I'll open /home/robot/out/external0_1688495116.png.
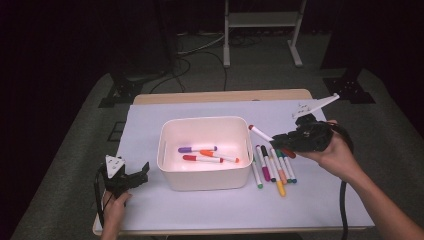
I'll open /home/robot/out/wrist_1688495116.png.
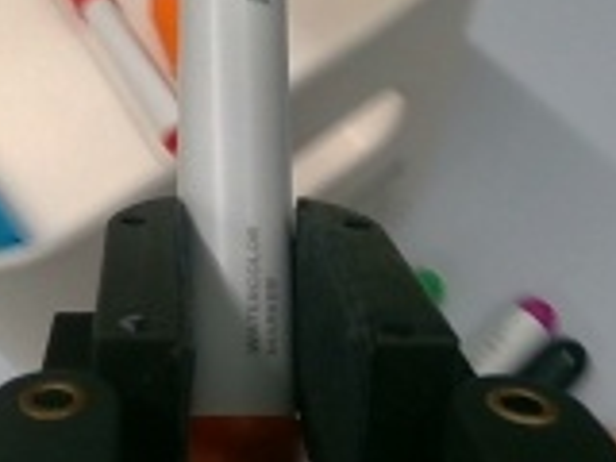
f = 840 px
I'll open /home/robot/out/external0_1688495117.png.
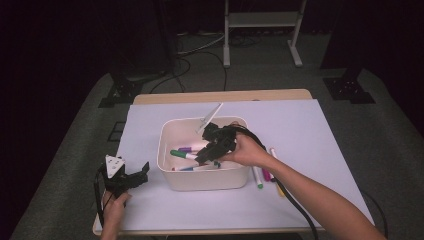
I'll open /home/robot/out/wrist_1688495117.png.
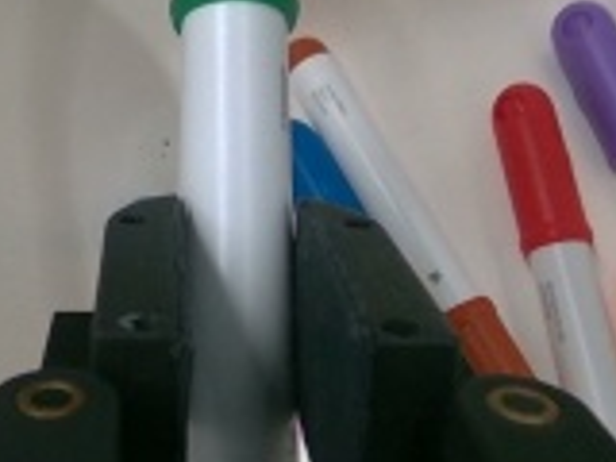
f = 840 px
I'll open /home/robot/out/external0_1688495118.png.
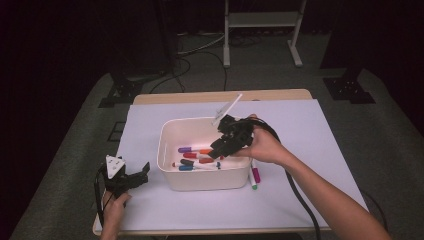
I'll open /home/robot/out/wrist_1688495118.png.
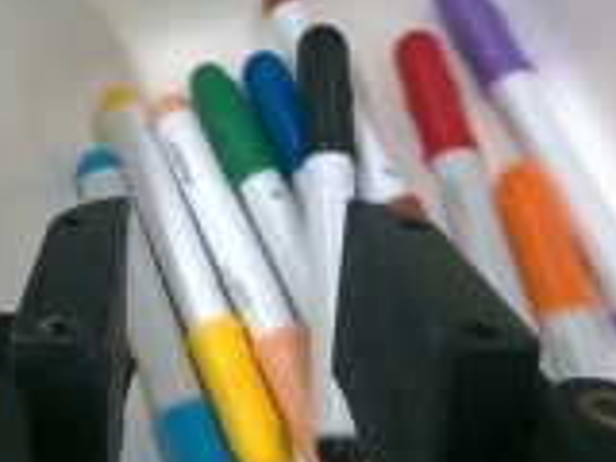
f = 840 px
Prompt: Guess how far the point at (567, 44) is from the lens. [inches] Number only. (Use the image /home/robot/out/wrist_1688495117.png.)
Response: 9.4

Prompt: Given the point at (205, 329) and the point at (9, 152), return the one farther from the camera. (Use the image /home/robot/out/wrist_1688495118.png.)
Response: point at (205, 329)

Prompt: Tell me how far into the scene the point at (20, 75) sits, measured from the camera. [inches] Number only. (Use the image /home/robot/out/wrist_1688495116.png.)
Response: 13.7

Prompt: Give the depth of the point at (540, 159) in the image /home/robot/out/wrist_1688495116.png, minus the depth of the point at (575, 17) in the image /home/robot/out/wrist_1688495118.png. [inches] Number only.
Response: 2.8

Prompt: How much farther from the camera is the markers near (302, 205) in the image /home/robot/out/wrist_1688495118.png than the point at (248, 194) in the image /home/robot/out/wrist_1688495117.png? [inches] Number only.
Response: 6.5

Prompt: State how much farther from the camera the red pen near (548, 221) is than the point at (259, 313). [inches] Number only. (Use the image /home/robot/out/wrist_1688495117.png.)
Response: 5.0

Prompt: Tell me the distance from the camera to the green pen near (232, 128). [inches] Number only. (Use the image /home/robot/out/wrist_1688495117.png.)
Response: 4.0

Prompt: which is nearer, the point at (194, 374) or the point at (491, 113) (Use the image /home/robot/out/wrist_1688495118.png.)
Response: point at (194, 374)

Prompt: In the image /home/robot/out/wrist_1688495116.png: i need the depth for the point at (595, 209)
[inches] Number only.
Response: 13.2

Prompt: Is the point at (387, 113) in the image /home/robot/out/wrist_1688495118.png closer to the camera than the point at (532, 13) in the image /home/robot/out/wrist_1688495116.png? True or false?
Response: True

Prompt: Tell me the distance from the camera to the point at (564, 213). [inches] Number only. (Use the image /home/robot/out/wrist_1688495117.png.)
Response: 8.7

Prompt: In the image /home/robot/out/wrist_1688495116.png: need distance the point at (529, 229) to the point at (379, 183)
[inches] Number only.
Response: 3.4

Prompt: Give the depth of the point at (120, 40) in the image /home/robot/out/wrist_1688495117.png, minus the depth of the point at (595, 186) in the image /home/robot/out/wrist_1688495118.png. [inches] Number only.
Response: -1.7

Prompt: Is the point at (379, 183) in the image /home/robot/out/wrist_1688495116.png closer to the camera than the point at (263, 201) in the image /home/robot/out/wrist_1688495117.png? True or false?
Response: False

